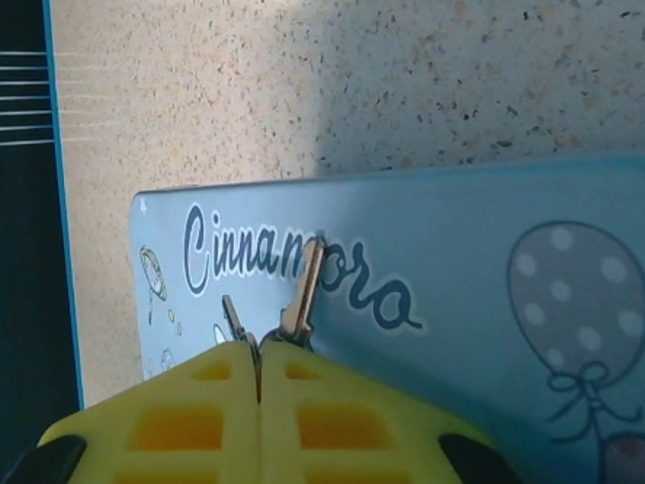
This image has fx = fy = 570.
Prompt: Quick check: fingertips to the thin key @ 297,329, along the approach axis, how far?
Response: 0.3 inches.

